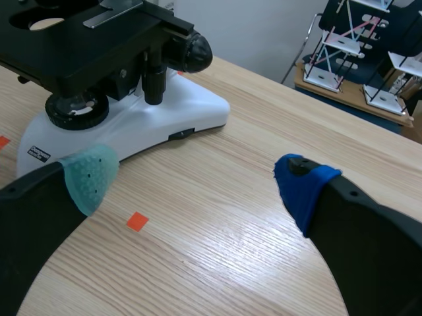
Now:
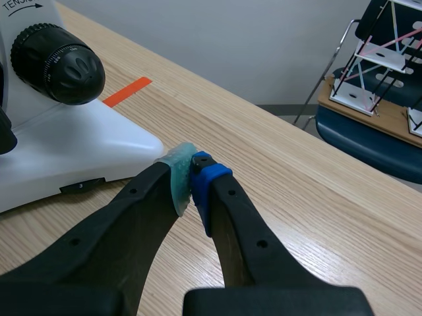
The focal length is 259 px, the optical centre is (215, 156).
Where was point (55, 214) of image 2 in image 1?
[165, 156]
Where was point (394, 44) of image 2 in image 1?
[350, 33]
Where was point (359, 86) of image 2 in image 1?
[326, 69]
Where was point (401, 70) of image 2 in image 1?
[358, 53]
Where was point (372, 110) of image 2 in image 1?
[337, 88]
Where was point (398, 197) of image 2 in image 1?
[376, 133]
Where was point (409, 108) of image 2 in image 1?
[364, 85]
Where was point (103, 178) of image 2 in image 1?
[193, 129]
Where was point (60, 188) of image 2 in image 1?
[169, 136]
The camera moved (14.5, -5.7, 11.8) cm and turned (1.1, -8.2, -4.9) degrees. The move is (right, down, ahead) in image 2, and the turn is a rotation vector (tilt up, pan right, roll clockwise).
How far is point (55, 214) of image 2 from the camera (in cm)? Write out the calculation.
Match in image 1: (165, 156)
Lens distortion: small
Without the rotation = (165, 156) rotated by (-1.1, 8.2, 4.9) degrees = (203, 158)
Parallax in x = 203 - 55 = 148 px
Pixels from centre = 203 - 215 = -12 px
Depth = (focal length · move right - pixels from centre · move ahead) / parallax = (259 · 14.5 - (-12) · 11.8) / 148 = (3755.5 - (-141.6)) / 148 = 3897.1 / 148 = 26.3 cm
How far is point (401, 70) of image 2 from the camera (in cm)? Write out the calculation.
Match in image 1: (358, 53)
Lens distortion: too large to triangulate
Depth by eye ≈ 79.2 cm
